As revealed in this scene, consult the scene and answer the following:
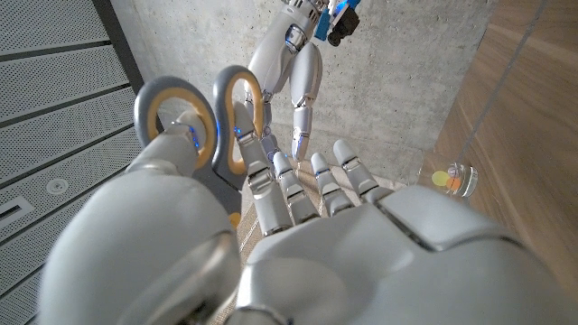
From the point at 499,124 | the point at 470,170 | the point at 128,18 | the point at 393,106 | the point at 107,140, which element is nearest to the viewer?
the point at 499,124

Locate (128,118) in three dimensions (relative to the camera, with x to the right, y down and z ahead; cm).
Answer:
(-92.5, -26.5, 119.2)

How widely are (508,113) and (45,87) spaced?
5.017 feet

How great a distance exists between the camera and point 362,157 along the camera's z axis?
855 mm

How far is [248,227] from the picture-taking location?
708 mm

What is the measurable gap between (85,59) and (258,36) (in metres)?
0.875

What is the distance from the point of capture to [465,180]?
40.8cm

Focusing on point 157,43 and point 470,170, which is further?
point 157,43

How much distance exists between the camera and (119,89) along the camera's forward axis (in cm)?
112.2

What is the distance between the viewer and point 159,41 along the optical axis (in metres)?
1.009

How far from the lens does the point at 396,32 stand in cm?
60.1

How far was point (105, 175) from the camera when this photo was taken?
3.749 ft

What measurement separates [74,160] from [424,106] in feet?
5.120

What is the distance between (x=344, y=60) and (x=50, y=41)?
1222 millimetres

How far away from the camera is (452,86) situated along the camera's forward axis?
0.606m

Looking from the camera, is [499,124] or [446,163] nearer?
[499,124]

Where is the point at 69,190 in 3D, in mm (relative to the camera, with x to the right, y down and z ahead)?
(-1080, 106, 1011)
